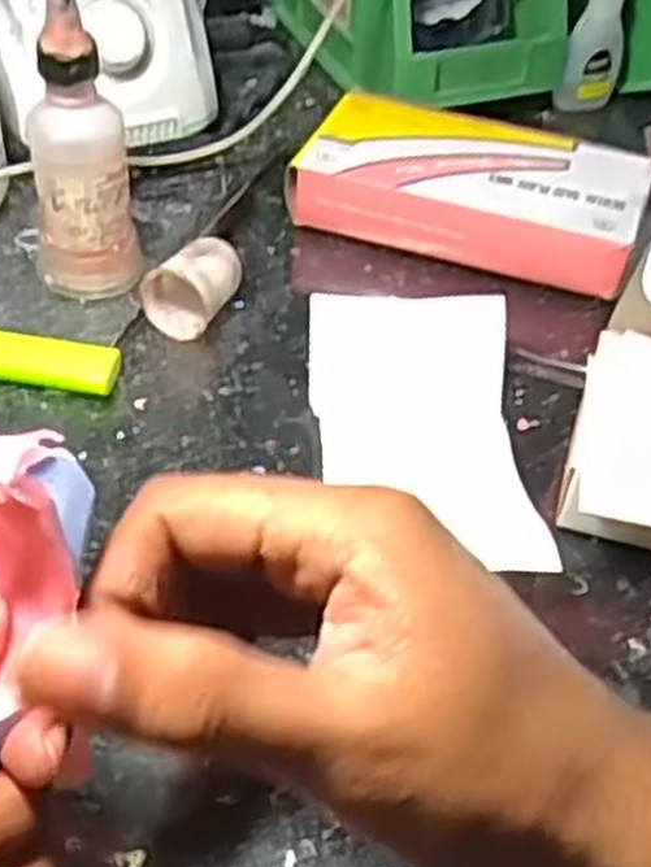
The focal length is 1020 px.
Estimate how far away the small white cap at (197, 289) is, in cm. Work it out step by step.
Edges: (232, 246), (153, 326)
Physical size ≈ 4.6 cm
Size in the image = √((232 − 153)² + (326 − 246)²) = 112 px
Depth = focal length × physical size ÷ size in the image = 1020 × 4.6 ÷ 112 = 41.9 cm
